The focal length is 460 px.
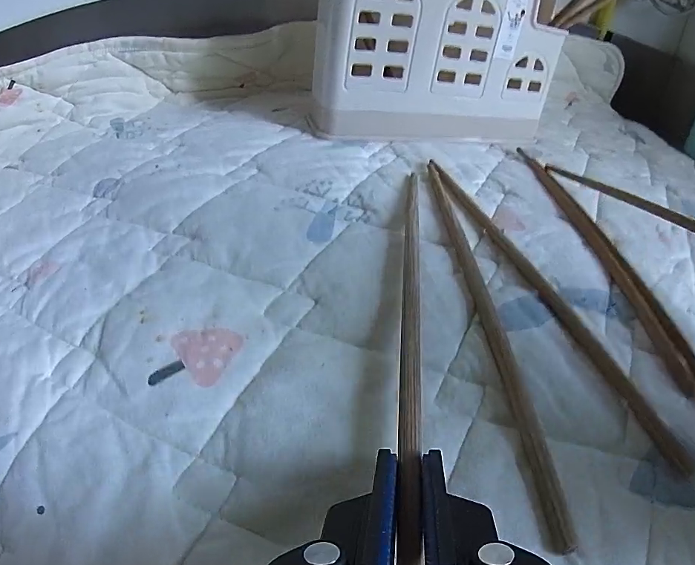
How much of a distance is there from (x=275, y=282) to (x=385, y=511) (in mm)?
126

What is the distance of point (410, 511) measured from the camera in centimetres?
10.5

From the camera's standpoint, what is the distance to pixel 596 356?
17.0 centimetres

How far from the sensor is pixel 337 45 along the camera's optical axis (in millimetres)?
280

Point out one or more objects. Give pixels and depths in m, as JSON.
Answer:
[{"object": "white house-shaped utensil holder", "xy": [434, 54], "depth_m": 0.291}, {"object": "quilted mat", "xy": [111, 329], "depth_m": 0.169}]

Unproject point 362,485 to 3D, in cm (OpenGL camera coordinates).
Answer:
(0.3, -6.0, -12.7)

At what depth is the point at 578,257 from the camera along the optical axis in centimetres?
22.9

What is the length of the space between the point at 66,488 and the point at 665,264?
1.061ft

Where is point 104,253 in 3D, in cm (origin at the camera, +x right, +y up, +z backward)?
(-12.2, 1.8, -20.6)

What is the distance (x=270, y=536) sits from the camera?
11.3 centimetres

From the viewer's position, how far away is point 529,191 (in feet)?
0.931

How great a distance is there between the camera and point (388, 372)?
162 millimetres

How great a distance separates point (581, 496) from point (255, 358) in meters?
0.124

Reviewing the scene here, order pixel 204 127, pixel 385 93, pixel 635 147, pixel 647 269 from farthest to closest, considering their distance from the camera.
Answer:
pixel 635 147 > pixel 204 127 > pixel 385 93 > pixel 647 269

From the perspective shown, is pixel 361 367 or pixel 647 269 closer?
pixel 361 367

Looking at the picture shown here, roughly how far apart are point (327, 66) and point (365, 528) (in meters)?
0.292

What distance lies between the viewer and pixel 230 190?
25.4cm

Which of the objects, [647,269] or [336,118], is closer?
[647,269]
